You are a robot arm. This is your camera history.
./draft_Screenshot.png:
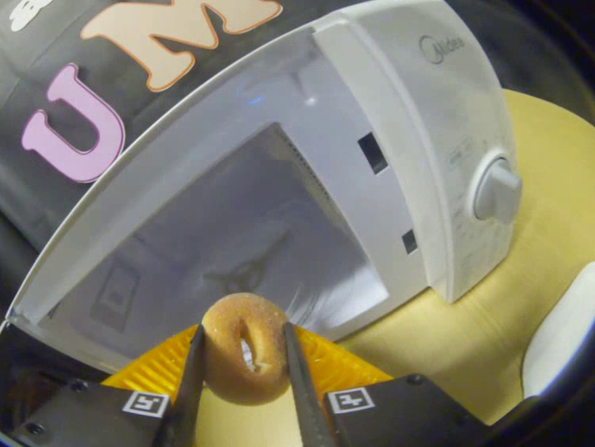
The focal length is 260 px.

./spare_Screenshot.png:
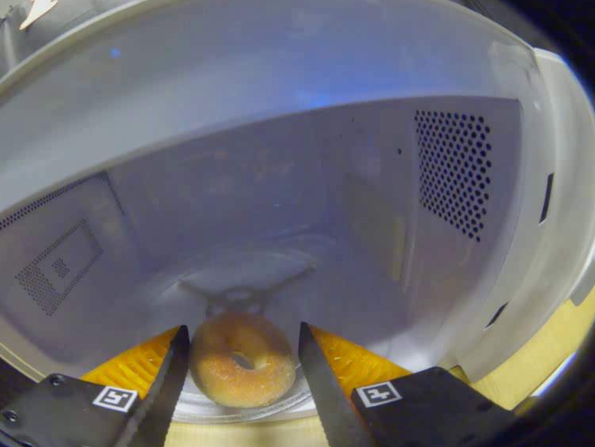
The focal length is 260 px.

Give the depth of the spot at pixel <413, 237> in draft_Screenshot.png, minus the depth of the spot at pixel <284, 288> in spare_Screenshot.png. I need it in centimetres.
-6.9 centimeters

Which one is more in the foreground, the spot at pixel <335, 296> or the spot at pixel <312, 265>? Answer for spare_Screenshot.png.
The spot at pixel <335, 296>

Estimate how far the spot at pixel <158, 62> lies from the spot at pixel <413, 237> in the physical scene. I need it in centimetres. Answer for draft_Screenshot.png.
57.4 centimeters

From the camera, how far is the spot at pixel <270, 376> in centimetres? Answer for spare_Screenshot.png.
11.6 centimeters

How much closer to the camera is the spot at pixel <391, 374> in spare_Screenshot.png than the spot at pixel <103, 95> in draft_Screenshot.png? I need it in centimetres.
28.1 centimeters

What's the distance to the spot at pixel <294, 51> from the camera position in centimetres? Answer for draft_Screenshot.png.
8.7 centimeters

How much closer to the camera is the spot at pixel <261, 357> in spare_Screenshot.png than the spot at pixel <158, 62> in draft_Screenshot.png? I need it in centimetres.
24.8 centimeters

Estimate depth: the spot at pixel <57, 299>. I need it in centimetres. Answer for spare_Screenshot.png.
13.4 centimeters

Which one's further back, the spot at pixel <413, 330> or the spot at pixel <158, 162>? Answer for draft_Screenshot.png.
The spot at pixel <413, 330>

